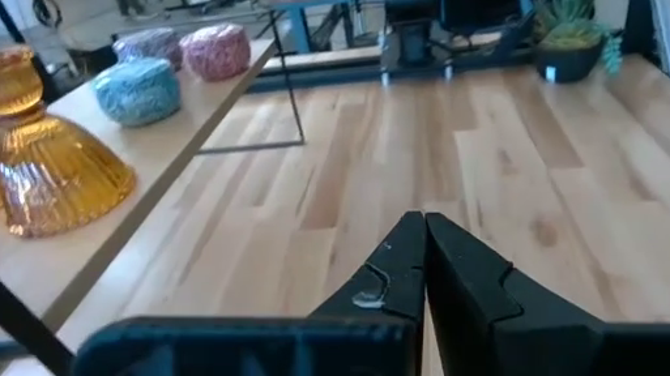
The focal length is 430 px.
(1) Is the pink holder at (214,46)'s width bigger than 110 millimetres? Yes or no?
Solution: No
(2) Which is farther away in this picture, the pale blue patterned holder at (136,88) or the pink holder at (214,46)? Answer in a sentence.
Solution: The pink holder sits farther back.
